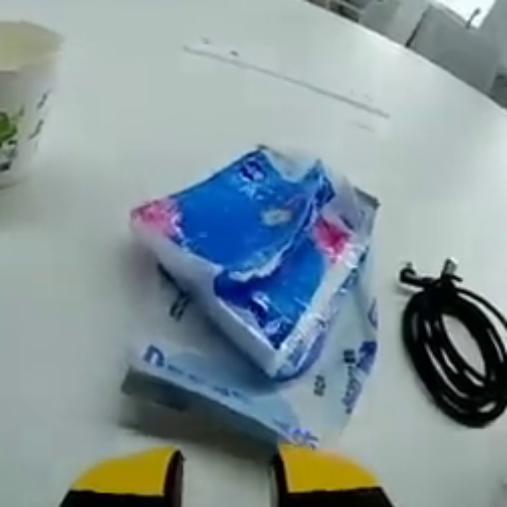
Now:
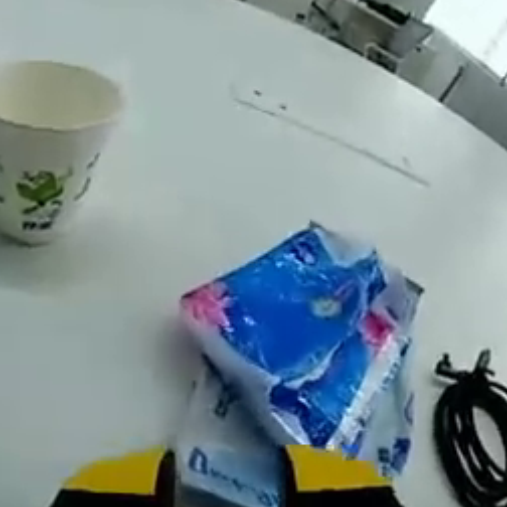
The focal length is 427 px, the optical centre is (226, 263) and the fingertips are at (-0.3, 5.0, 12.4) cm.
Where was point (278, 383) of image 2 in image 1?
[222, 272]
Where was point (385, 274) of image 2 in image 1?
[332, 183]
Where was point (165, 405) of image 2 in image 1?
[123, 315]
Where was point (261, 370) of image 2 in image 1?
[205, 262]
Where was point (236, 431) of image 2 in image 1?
[191, 330]
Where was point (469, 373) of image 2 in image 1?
[435, 280]
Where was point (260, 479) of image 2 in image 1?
[218, 376]
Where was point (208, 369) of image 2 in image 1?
[162, 277]
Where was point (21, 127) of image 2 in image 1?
out of view
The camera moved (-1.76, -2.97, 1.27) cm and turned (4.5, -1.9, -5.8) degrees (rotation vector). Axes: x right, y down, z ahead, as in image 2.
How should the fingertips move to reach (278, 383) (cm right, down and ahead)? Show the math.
In image 1: (222, 272)
Lens distortion: small
With the camera's turn undone = (222, 272) rotated by (-4.5, 1.9, 5.8) degrees = (234, 306)
Disparity in y = 306 - 383 = -77 px
Pixels from centre = 306 - 263 = 43 px
Depth = (focal length * move down - pixels from centre * move ahead) / disparity = (427 * (-2.97) - 43 * 1.27) / (-77) = (-1268.19 - 54.61) / (-77) = -1322.8 / (-77) = 17.2 cm
Right of the camera ~ 2.2 cm
Down from the camera ~ 4.9 cm
Offset = (right, down, depth) - fingertips = (2.2, 4.9, 17.2) - (-0.3, 5.0, 12.4) = (2.5, -0.1, 4.8) cm
Would the fingertips close on that exact spot? no
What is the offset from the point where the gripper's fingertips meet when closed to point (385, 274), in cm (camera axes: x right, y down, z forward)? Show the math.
In image 1: (332, 183)
Lens distortion: too large to triangulate
Depth by eye ~ 28.4 cm
Right of the camera ~ 11.1 cm
Down from the camera ~ 0.7 cm
Offset = (right, down, depth) - fingertips = (11.1, 0.7, 28.4) - (-0.3, 5.0, 12.4) = (11.4, -4.3, 16.0) cm
Would the fingertips close on that exact spot? no
